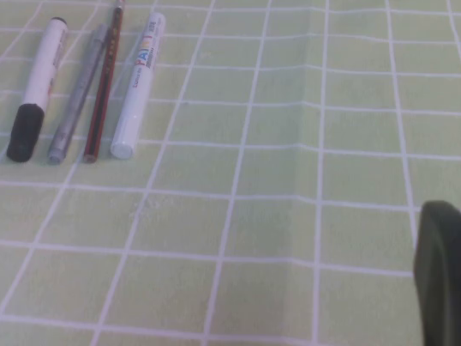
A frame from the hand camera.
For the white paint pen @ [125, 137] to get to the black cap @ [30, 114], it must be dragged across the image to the left.
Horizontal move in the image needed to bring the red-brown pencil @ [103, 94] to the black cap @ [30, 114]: left.
